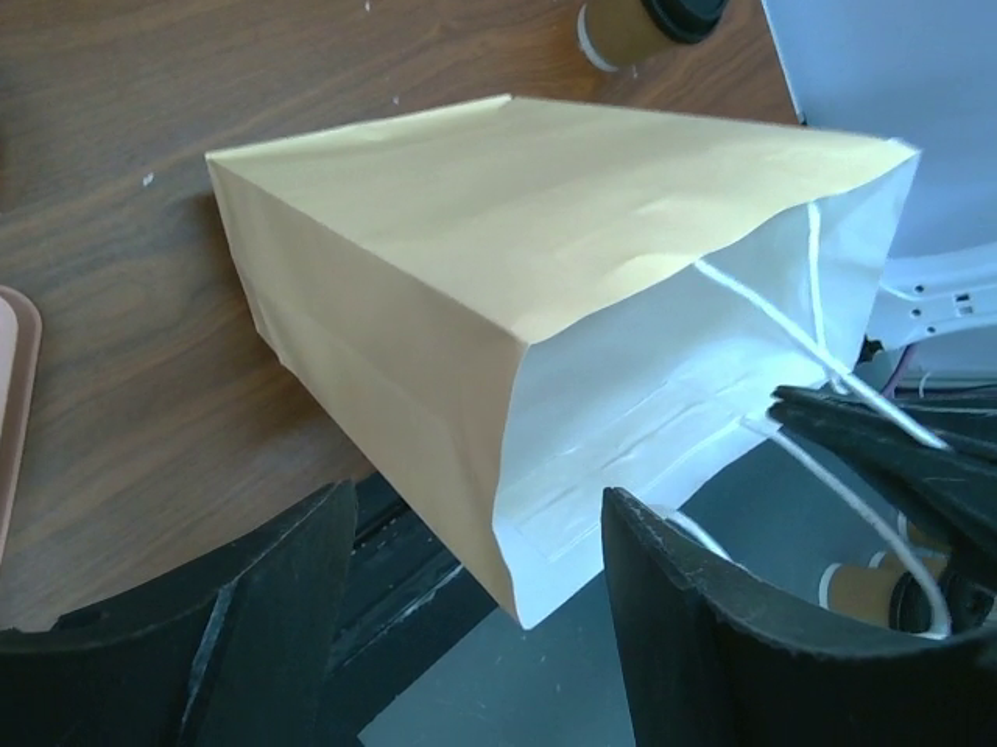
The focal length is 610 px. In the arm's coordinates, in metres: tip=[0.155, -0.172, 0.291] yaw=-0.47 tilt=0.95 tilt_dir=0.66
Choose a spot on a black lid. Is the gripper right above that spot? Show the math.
Black lid: at (679, 27)
Where the gripper would land: (263, 410)
Gap right in the image ≈ 0.279 m
Gap up in the image ≈ 0.284 m
Image right, in the arm's axes = (cos(yaw), sin(yaw)) = (cos(-0.47), sin(-0.47)) = (0.892, -0.453)
Image up, in the arm's axes = (-sin(yaw), cos(yaw)) = (0.453, 0.892)
Move = gap right × image right + gap up × image up = 0.279 × (0.892, -0.453) + 0.284 × (0.453, 0.892) = (0.378, 0.127) m
Target = tip + move = (0.155, -0.172) + (0.378, 0.127) = (0.533, -0.045) m
Distance to move = √(0.378² + 0.127²) = 0.399 m
Lined up (within 0.02 m)? 0.399 ≥ 0.02, so no
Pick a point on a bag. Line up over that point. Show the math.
Bag: at (469, 276)
Where the gripper would land: (263, 410)
Gap right in the image ≈ 0.014 m
Gap up in the image ≈ 0.054 m
Image right, in the arm's axes = (cos(yaw), sin(yaw)) = (cos(-0.47), sin(-0.47)) = (0.892, -0.453)
Image up, in the arm's axes = (-sin(yaw), cos(yaw)) = (0.453, 0.892)
Move = gap right × image right + gap up × image up = 0.014 × (0.892, -0.453) + 0.054 × (0.453, 0.892) = (0.037, 0.042) m
Target = tip + move = (0.155, -0.172) + (0.037, 0.042) = (0.192, -0.130) m
Distance to move = √(0.037² + 0.042²) = 0.056 m
Lined up to begin with (within 0.02 m)? 0.056 ≥ 0.02, so no
